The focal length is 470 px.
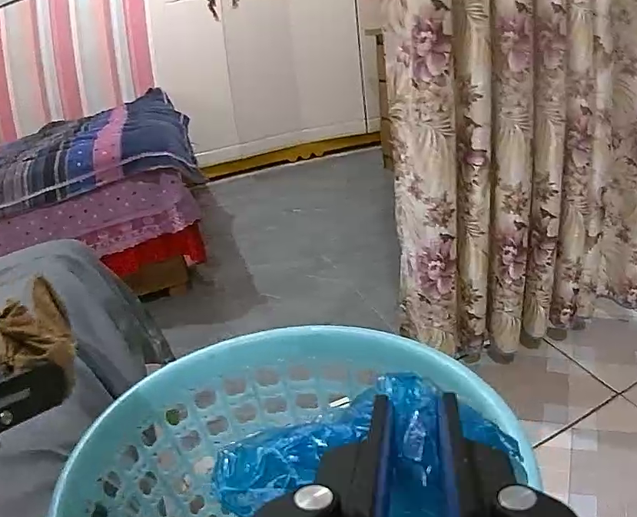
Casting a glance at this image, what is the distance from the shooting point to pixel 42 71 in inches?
103.84

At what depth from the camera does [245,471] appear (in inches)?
4.93

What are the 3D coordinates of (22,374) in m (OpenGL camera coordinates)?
(-0.122, -0.043, -0.160)

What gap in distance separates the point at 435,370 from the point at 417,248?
0.581 m

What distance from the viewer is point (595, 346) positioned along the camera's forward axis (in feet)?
3.084

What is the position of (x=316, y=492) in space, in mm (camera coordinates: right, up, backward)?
(-2, -42, -78)

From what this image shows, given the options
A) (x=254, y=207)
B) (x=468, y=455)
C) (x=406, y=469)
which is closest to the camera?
(x=468, y=455)

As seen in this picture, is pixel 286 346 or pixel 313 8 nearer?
pixel 286 346

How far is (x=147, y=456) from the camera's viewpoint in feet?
0.896

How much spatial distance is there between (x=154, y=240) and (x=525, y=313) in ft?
3.386

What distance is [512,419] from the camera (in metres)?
0.207

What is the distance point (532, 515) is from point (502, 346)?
36.56 inches

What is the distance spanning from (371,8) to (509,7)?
226.4 cm

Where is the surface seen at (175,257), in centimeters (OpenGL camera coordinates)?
(-44.0, 0.6, -140.8)

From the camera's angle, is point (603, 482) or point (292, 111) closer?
point (603, 482)

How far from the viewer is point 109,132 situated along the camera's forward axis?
4.348ft

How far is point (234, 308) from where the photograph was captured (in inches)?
54.54

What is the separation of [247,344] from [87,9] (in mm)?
3246

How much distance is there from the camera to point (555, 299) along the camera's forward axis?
91.7 cm

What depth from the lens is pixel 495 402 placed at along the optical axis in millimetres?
216

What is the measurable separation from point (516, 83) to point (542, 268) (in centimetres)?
37.3

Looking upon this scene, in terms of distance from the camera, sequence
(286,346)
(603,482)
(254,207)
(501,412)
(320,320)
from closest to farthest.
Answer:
(501,412), (286,346), (603,482), (320,320), (254,207)
